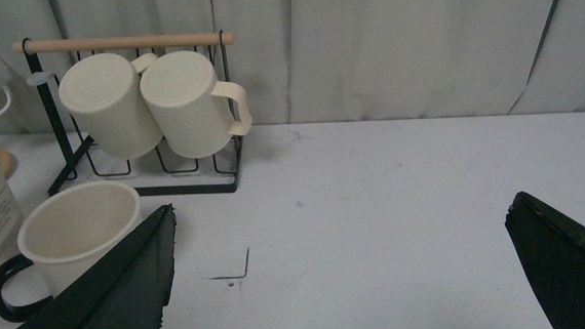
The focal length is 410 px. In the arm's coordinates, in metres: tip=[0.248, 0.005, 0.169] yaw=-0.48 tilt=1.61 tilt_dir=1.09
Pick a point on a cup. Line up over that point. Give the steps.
Cup: at (185, 95)
Where the gripper would land: below the image
Offset right in the image ≈ -0.116 m
Offset up in the image ≈ 0.280 m
Image right, in the arm's axes = (cos(yaw), sin(yaw)) = (cos(-0.48), sin(-0.48)) = (0.887, -0.462)
Image up, in the arm's axes = (-sin(yaw), cos(yaw)) = (0.462, 0.887)
Move = offset right × image right + offset up × image up = -0.116 × (0.887, -0.462) + 0.280 × (0.462, 0.887) = (0.026, 0.302) m
New position = tip + move = (0.248, 0.005) + (0.026, 0.302) = (0.274, 0.307) m
Distance to move = √(0.026² + 0.302²) = 0.303 m
Already lined up (within 0.02 m)? 0.303 ≥ 0.02, so no
